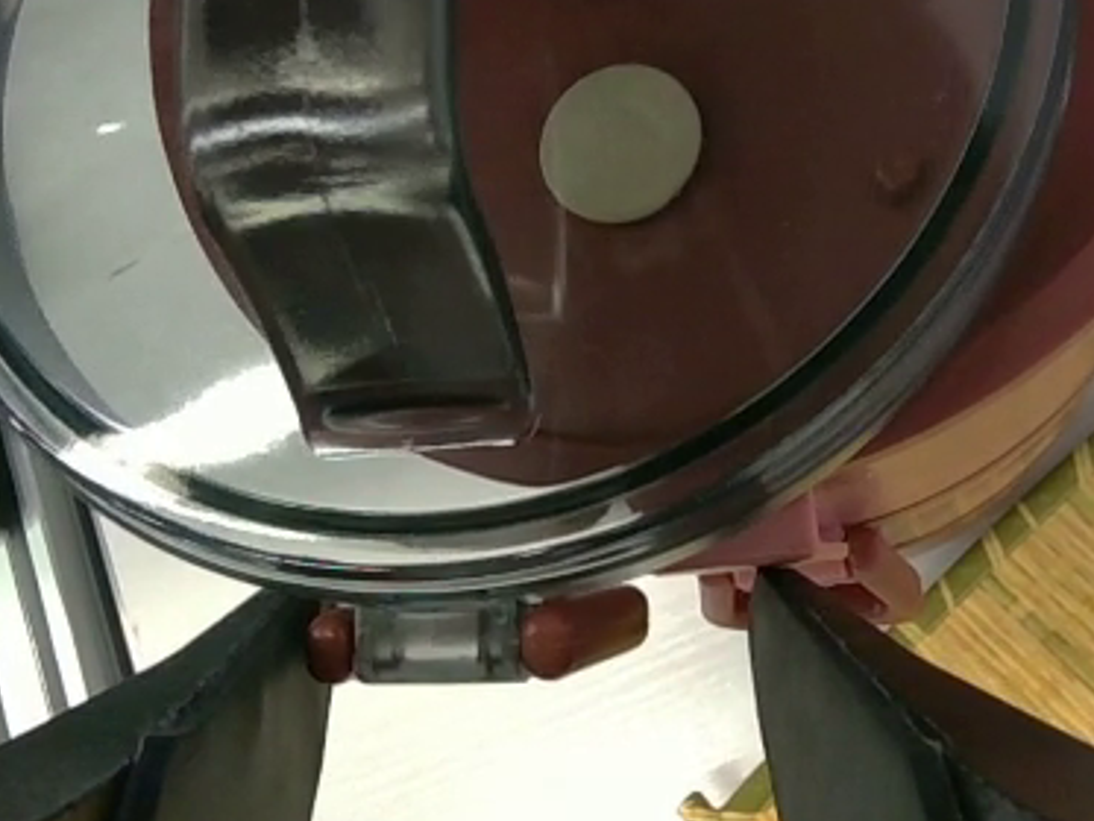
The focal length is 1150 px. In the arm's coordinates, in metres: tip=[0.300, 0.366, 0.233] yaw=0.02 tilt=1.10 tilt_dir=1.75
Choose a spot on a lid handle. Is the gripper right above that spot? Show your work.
Lid handle: pixel (344, 221)
Going straight down, the gripper lands at: (540, 587)
Error right in the picture: about 0.007 m, after correcting for the viewing angle (in raw pixels, the point is left of the landing spot)
Error up in the picture: about 0.023 m
Picture right, in the arm's axes = (cos(yaw), sin(yaw)) = (cos(0.02), sin(0.02)) = (1.000, 0.020)
Picture up, in the arm's axes = (-sin(yaw), cos(yaw)) = (-0.020, 1.000)
Move = error right * picture right + error up * picture up = 0.007 * (1.000, 0.020) + 0.023 * (-0.020, 1.000) = (0.007, 0.023) m
Target = tip + move = (0.300, 0.366) + (0.007, 0.023) = (0.307, 0.389) m
Length of the move = sqrt(0.007^2 + 0.023^2) = 0.024 m
Lined up (within 0.02 m)? 0.024 >= 0.02, so no
